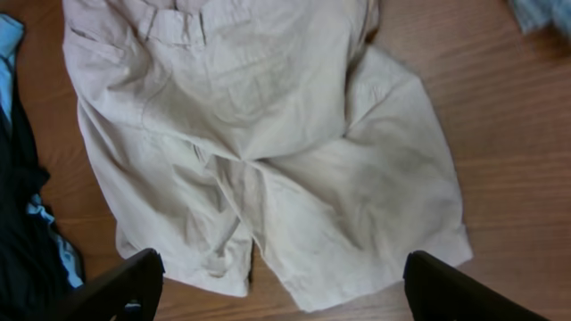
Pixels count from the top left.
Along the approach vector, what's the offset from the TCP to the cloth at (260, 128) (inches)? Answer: 11.4 in
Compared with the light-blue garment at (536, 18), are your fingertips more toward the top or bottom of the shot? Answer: bottom
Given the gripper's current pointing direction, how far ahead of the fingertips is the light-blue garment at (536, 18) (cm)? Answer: 22.4 cm
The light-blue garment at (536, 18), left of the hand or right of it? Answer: right
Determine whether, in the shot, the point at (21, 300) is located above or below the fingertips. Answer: below
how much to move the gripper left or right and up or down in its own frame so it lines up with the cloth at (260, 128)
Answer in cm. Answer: left by 3.1 cm, then down by 5.0 cm
